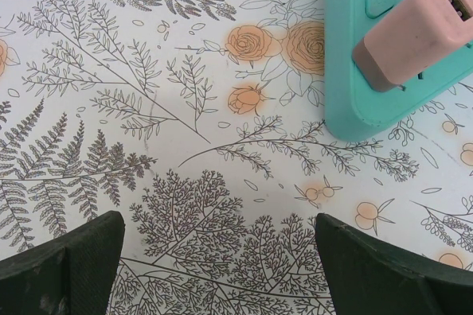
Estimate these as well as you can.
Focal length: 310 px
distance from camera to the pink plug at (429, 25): 4.2 inches
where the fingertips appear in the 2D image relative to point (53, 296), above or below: above
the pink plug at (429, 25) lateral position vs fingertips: right: 2.8 inches
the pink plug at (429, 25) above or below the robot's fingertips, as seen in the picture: above
